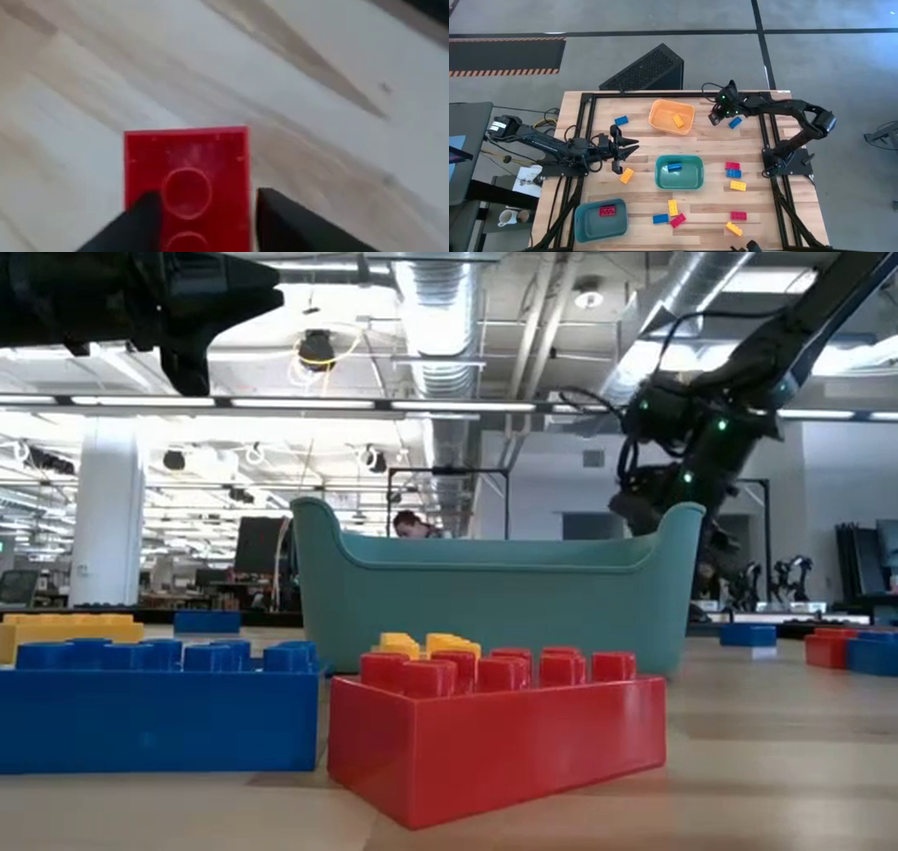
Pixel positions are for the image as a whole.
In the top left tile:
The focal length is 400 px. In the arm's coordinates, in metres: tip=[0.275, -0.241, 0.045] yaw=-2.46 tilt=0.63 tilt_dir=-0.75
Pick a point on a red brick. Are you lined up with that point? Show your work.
Red brick: at (190, 224)
Going straight down, the gripper lands at: (210, 208)
Offset right in the image ~ -0.005 m
Offset up in the image ~ -0.005 m
Image right, in the arm's axes = (cos(yaw), sin(yaw)) = (cos(-2.46), sin(-2.46)) = (-0.777, -0.630)
Image up, in the arm's axes = (-sin(yaw), cos(yaw)) = (0.630, -0.777)
Move = offset right * image right + offset up * image up = -0.005 * (-0.777, -0.630) + (-0.005) * (0.630, -0.777) = (0.001, 0.007) m
Goal = tip + move = (0.275, -0.241) + (0.001, 0.007) = (0.276, -0.234) m
Distance to move = sqrt(0.001**2 + 0.007**2) = 0.007 m
Lined up (within 0.02 m)? 0.007 < 0.02, so yes
